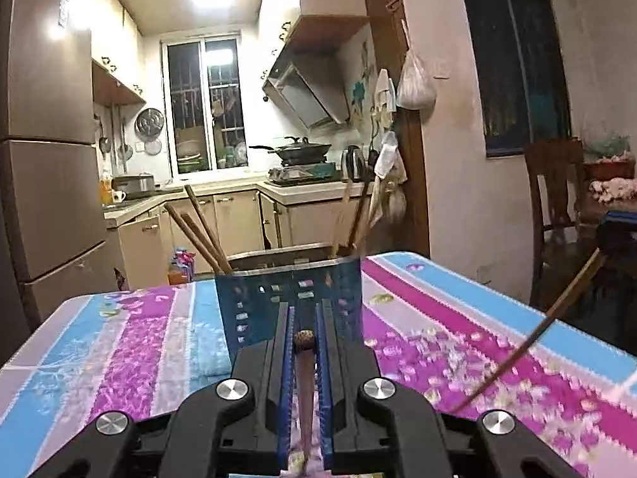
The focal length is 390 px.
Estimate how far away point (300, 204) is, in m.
1.816
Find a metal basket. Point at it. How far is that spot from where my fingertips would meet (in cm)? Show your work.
Where the fingertips would meet: pixel (301, 312), depth ~ 13.1 cm
Metal basket: pixel (298, 277), depth ~ 36.3 cm
Ahead = object depth - fingertip depth = 36.3 - 13.1 = 23.2 cm
Right of the fingertips ~ -0.3 cm
Down from the fingertips ~ 2.8 cm
Straight-line distance = sqrt(ahead**2 + right**2 + down**2) = sqrt(23.2**2 + (-0.3)**2 + 2.8**2) = 23.4 cm
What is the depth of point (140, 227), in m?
1.888
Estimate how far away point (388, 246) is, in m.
1.939
